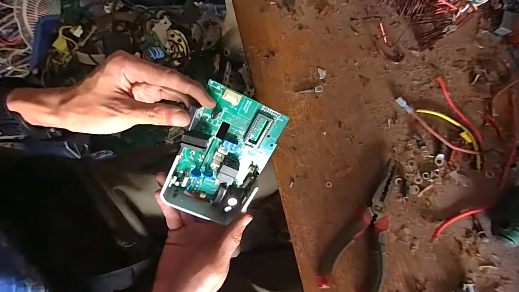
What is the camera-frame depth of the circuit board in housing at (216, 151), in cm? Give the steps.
Edges: (247, 96), (195, 216)
Actual span across the line of sight ≈ 13.6 cm
Apparent span = √((247 − 195)² + (216 − 96)²) = 131 px
Focal length ≈ 260 px
Depth = focal length × actual span / apparent span = 260 × 13.6 / 131 = 27.0 cm
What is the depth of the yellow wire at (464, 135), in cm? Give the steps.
Edges: (417, 109), (481, 169)
Actual span across the line of sight ≈ 10.5 cm
Apparent span = √((481 − 417)² + (169 − 109)²) = 88 px
Depth = focal length × actual span / apparent span = 260 × 10.5 / 88 = 31.0 cm
